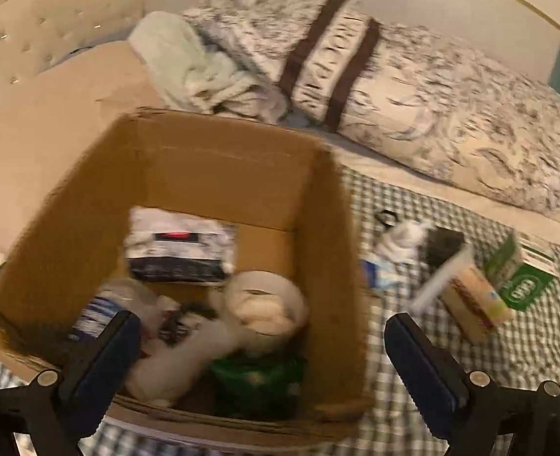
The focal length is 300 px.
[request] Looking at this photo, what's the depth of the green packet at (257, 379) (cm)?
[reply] The depth is 20.6 cm.
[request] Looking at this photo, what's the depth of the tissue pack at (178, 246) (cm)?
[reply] The depth is 30.5 cm.
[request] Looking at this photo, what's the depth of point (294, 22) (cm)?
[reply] The depth is 47.8 cm.
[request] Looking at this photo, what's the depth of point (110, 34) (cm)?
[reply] The depth is 99.6 cm.
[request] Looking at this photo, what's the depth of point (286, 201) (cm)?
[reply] The depth is 35.7 cm.
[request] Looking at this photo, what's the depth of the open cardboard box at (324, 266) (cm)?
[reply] The depth is 24.8 cm.
